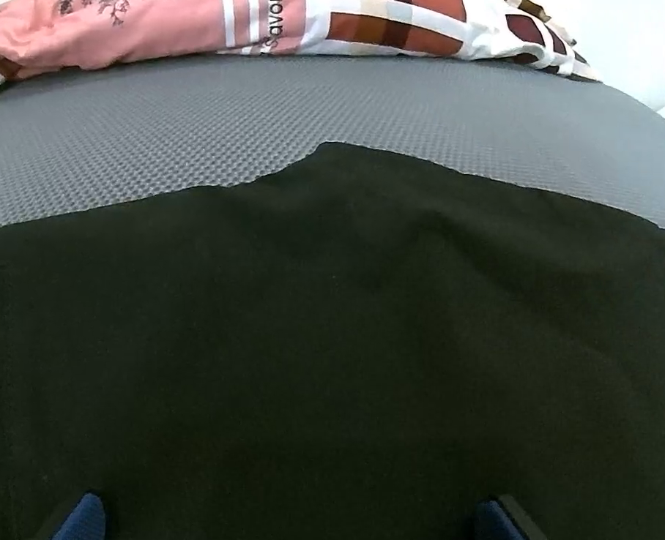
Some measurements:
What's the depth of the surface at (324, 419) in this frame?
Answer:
Around 4.6 in
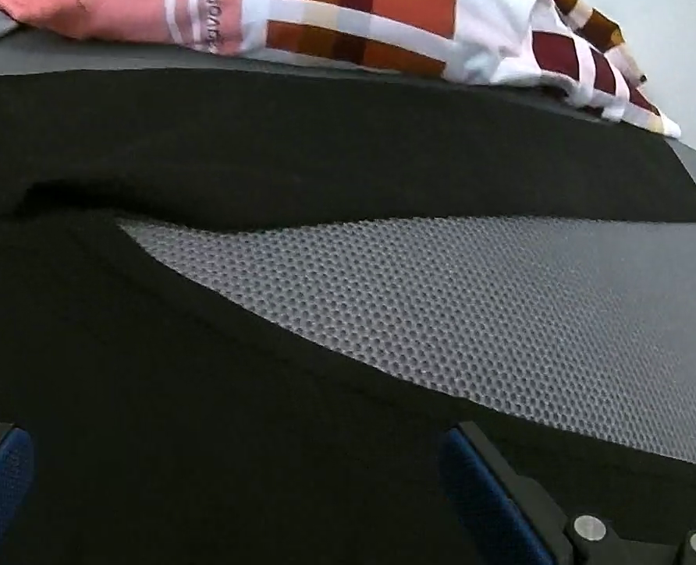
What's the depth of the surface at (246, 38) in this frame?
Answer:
Around 15.3 in
